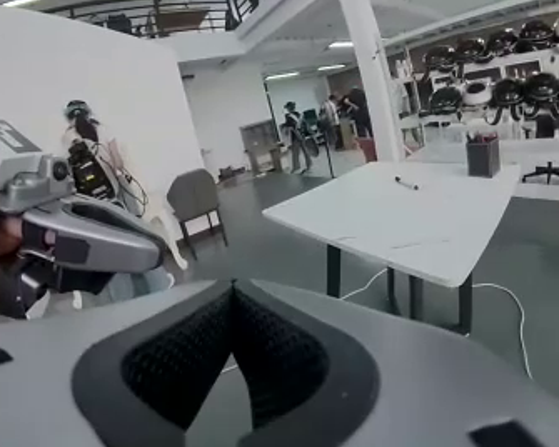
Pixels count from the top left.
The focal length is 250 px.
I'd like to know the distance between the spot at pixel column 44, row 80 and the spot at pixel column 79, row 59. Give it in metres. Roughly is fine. 0.4 m
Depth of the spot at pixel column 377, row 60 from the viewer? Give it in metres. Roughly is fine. 2.3 m
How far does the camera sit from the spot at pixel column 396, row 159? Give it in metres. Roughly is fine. 2.7 m
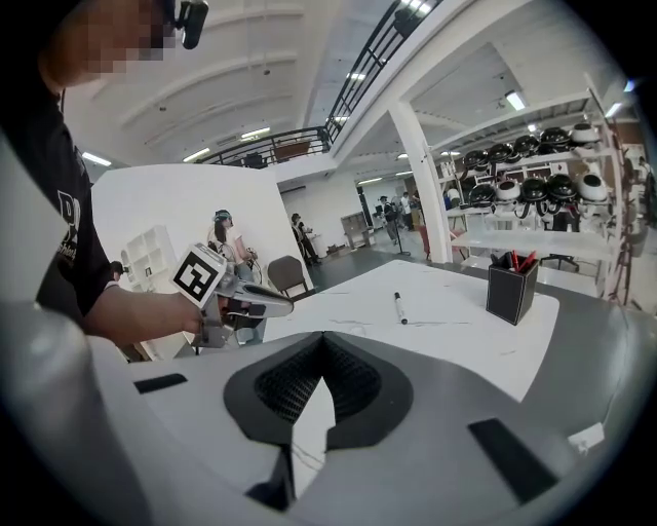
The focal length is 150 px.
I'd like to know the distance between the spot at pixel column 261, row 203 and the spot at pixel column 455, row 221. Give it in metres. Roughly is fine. 4.1 m
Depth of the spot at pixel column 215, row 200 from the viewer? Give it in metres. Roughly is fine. 1.9 m
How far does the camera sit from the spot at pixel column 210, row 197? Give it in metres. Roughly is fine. 1.8 m
